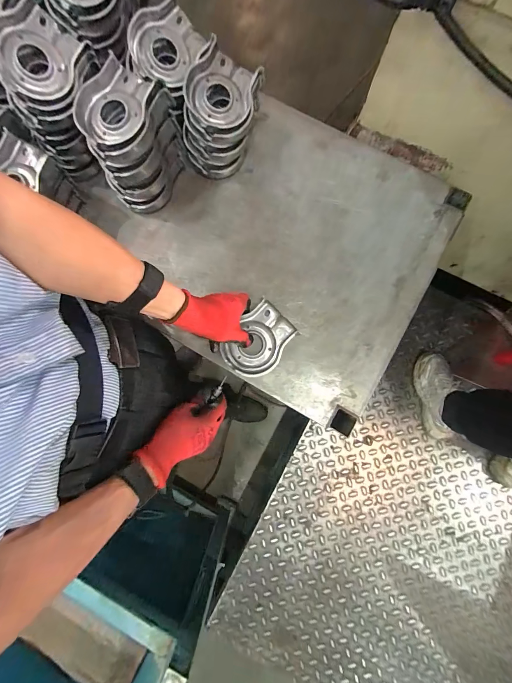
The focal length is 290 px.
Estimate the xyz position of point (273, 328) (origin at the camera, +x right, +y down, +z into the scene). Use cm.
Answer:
(3.1, -2.3, 49.1)

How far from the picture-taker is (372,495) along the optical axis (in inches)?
34.18

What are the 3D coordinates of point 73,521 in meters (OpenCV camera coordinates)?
(-0.200, 0.197, 0.312)

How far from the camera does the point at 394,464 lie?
0.88 m

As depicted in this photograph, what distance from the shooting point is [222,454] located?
46.32 inches

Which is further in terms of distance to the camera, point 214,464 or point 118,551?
point 214,464

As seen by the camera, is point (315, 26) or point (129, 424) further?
point (315, 26)

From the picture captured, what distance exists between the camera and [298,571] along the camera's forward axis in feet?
2.75

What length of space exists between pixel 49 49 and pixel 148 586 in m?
0.99

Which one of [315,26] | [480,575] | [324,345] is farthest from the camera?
[315,26]

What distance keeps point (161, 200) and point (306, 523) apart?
0.94m

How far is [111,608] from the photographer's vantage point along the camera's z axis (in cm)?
54.0

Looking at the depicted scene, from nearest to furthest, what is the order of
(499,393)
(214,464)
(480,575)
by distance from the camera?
(499,393), (480,575), (214,464)

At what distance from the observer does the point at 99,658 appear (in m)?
0.97

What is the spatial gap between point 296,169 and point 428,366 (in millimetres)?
678

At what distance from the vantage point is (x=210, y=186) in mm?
542

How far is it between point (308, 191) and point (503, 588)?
46.97 inches

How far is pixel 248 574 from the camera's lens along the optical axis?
0.84 m

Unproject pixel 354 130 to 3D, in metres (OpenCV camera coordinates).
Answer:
(0.201, -0.426, 0.580)

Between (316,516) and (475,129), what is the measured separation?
3.229 feet

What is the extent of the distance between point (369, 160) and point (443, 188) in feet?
0.47

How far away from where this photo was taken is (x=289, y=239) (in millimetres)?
521

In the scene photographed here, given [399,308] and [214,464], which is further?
[214,464]
